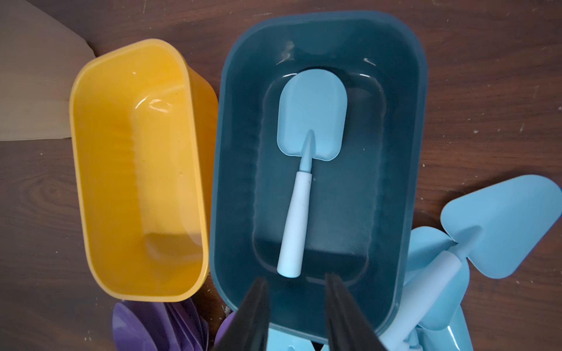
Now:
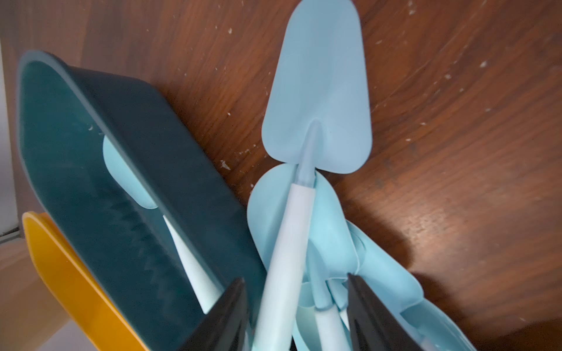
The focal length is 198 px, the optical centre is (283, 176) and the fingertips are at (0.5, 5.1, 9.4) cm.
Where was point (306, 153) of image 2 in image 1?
[468, 244]
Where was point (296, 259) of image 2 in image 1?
[430, 303]
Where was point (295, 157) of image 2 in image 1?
[454, 235]
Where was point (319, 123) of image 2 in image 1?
[481, 230]
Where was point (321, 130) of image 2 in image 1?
[479, 234]
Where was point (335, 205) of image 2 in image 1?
[463, 286]
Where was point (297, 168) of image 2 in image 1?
[454, 244]
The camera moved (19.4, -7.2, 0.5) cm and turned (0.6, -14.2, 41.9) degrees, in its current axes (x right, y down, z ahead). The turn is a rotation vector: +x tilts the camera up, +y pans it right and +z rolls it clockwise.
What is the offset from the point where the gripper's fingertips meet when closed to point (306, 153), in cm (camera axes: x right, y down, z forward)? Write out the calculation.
Same point in image 1: (468, 244)
Lens distortion: small
Without the rotation = (468, 244) rotated by (-0.6, 14.2, -41.9) degrees = (587, 57)
Parallax in x = 587 - 306 = 281 px
Pixels from centre = 587 - 283 = 304 px
Depth = (focal length * move right - pixels from centre * move ahead) / parallax = (198 * 19.4 - 304 * 0.5) / 281 = (3841.2 - 152) / 281 = 3689.2 / 281 = 13.1 cm
Right of the camera = (x - centre x) * depth / focal length = (306 - 283) * 13.1 / 198 = 1.5 cm
Down from the camera = (y - centre y) * depth / focal length = (153 - 176) * 13.1 / 198 = -1.5 cm
Offset = (right, down, depth) - fingertips = (1.5, -1.5, 13.1) - (0.5, 5.1, 9.4) = (1.0, -6.6, 3.7) cm
Between the fingers? no
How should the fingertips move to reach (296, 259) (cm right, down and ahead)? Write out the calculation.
Same point in image 1: (430, 303)
Lens distortion: small
Without the rotation = (430, 303) rotated by (-0.6, 14.2, -41.9) degrees = (597, 152)
Parallax in x = 597 - 296 = 301 px
Pixels from centre = 597 - 283 = 314 px
Depth = (focal length * move right - pixels from centre * move ahead) / parallax = (198 * 19.4 - 314 * 0.5) / 301 = (3841.2 - 157) / 301 = 3684.2 / 301 = 12.2 cm
Right of the camera ~ 0.8 cm
Down from the camera ~ 4.8 cm
Offset = (right, down, depth) - fingertips = (0.8, 4.8, 12.2) - (0.5, 5.1, 9.4) = (0.3, -0.3, 2.8) cm
Between the fingers? no
